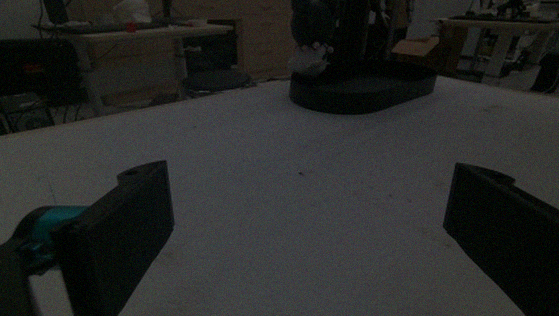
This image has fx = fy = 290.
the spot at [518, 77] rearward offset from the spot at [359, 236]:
72in
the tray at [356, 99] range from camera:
15in
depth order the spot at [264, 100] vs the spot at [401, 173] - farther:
The spot at [264, 100]
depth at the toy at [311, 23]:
15in
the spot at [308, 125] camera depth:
14in
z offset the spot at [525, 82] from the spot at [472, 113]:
67in
